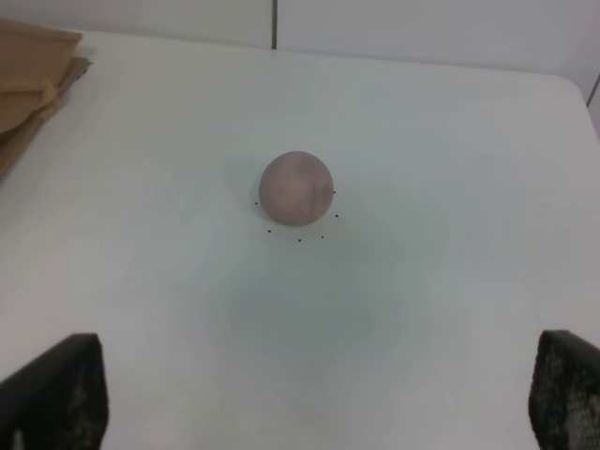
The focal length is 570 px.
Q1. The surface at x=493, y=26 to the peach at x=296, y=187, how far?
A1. About 35.9 cm

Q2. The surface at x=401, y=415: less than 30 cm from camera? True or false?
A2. False

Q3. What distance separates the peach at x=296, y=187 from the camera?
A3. About 48.4 cm

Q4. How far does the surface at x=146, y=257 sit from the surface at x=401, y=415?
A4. About 24.1 cm

